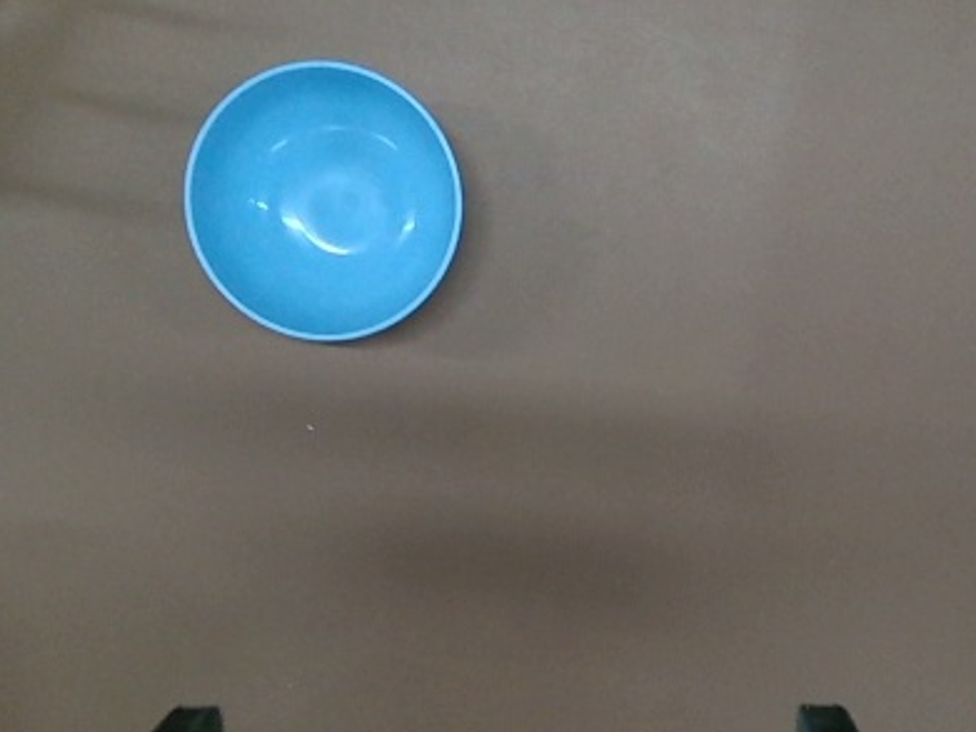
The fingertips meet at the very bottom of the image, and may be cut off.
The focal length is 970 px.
how far forward must the claw go to be level with the blue bowl near (x=320, y=181)
No need to be exact. Spell it out.
Answer:
three hundred fifty-three millimetres
Which way should I jog the tool to line it up with the blue bowl near (x=320, y=181), left or right?
Answer:
left
Figure out if the end effector must move up or down in its own image frame to point at the blue bowl near (x=320, y=181).
Answer:
up
